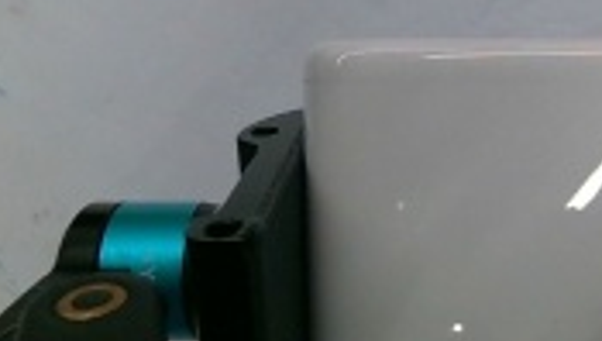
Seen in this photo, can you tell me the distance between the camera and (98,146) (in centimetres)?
19.9

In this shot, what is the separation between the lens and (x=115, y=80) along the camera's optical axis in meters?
0.199

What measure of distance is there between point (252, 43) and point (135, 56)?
0.030 m

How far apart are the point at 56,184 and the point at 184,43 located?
4.7 cm

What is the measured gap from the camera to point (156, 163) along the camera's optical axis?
0.196 m

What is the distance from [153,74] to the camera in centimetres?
19.7

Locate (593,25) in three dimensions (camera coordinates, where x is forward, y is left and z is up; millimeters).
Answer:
(179, -74, 37)

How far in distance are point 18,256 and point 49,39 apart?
55 mm

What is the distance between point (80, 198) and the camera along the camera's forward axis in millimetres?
198

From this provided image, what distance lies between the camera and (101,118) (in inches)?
7.83

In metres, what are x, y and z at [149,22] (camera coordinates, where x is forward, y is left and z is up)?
(0.198, 0.037, 0.038)

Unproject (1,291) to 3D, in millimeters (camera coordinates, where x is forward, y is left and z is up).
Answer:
(200, 72, -30)

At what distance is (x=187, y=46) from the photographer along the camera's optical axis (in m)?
0.196

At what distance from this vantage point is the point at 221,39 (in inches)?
7.68

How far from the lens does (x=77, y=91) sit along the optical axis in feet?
0.657
